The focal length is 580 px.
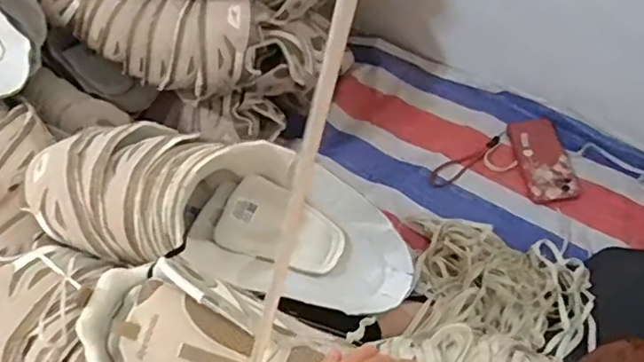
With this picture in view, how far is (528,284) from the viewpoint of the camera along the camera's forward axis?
79.4 cm

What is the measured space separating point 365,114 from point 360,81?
3.11 inches

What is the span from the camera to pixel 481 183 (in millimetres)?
962

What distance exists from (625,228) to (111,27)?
32.10 inches

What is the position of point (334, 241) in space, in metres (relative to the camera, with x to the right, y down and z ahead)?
(0.014, 0.065, 0.629)

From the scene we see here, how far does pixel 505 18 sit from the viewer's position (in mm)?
975

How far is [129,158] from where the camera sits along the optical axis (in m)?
0.61

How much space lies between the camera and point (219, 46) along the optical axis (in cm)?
80.2

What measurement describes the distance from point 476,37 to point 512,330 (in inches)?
20.88

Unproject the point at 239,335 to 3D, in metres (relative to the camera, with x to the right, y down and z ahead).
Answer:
(-0.062, 0.117, 0.444)

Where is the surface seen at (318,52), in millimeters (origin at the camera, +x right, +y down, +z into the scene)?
(-7, -212, 965)

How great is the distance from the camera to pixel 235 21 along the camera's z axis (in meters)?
0.80

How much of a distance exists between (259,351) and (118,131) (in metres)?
0.31

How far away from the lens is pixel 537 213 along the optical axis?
92.0 cm

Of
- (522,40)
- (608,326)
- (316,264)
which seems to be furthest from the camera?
(522,40)

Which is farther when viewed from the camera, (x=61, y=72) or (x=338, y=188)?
(x=61, y=72)

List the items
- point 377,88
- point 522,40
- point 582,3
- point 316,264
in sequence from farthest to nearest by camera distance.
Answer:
1. point 377,88
2. point 522,40
3. point 582,3
4. point 316,264

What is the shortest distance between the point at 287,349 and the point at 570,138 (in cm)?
70.2

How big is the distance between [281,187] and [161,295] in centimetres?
21.1

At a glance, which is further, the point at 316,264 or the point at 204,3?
the point at 204,3

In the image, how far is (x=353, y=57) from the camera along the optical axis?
111.2 cm

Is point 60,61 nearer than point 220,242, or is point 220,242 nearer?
point 220,242

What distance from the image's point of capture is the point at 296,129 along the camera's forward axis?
41.35 inches
